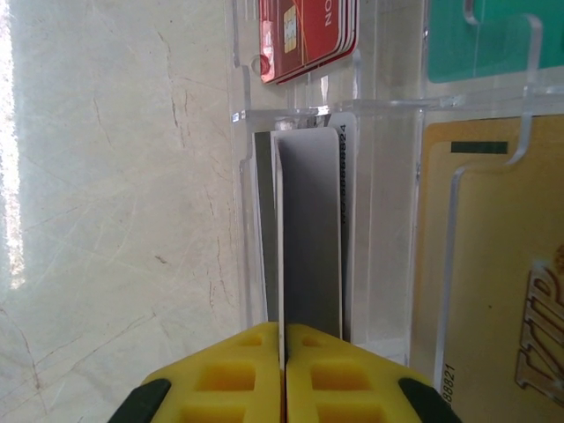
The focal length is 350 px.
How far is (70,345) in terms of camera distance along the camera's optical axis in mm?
141

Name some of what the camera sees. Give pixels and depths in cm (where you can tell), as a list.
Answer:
- clear plastic box (237, 176)
- grey credit card (308, 228): 9.1 cm

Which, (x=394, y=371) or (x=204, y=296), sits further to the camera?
(x=204, y=296)

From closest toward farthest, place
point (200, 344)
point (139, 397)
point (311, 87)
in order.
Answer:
point (139, 397)
point (311, 87)
point (200, 344)

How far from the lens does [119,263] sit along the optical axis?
136mm

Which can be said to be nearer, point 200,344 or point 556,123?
point 556,123

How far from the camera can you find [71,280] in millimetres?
135

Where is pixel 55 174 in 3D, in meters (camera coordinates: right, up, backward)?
(-0.082, 0.014, -0.126)

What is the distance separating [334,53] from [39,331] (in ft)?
0.493

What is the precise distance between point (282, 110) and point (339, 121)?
0.133 ft

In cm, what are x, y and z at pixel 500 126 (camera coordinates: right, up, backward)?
(4.3, 1.7, -6.6)

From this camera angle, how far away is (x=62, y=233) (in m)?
0.131

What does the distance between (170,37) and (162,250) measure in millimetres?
78

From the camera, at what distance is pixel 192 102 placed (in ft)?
0.412

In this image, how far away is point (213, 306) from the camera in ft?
0.470

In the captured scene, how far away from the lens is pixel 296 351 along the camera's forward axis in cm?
7.4

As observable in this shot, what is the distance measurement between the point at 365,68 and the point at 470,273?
0.272ft

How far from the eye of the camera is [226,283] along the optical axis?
0.465ft
